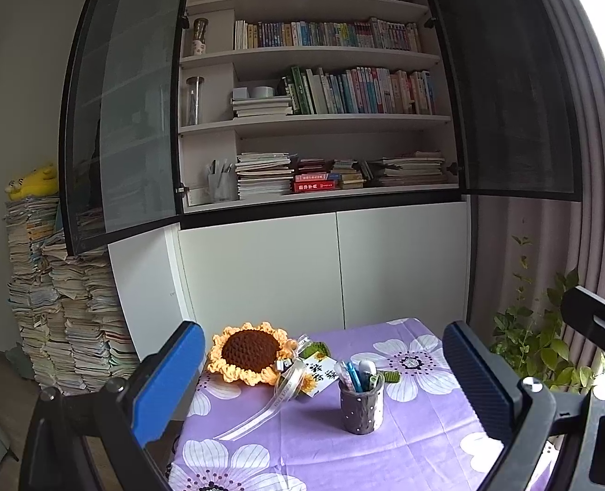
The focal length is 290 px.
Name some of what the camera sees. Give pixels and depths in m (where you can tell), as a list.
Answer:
- crocheted sunflower [249, 352]: 0.577 m
- curtain [601, 171]
- bookcase [326, 92]: 0.989 m
- plant [540, 343]: 0.583 m
- table [373, 464]: 0.325 m
- ribbon [265, 408]: 0.482 m

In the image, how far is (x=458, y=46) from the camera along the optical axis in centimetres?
79.8

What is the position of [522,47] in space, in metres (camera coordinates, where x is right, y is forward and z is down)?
(0.656, 0.512, -0.615)

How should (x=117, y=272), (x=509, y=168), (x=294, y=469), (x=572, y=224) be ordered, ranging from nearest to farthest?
(x=294, y=469) → (x=572, y=224) → (x=509, y=168) → (x=117, y=272)

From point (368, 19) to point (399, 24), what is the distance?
0.467 feet

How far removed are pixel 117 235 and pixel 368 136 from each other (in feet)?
3.542

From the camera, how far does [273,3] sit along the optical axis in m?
0.830

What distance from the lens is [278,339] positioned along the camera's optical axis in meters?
0.659

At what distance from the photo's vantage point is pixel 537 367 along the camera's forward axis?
578 millimetres

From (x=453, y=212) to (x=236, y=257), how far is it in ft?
2.620

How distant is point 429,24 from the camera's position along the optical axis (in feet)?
2.806

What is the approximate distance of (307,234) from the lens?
0.921 meters

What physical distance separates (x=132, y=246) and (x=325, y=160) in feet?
2.558

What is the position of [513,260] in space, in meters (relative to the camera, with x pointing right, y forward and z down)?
(0.744, 0.813, 0.055)

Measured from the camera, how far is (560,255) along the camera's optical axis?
1.987 ft

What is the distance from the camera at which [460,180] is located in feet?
3.137

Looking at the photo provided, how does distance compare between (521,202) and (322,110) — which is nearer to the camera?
(521,202)

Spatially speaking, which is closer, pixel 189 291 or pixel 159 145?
pixel 159 145
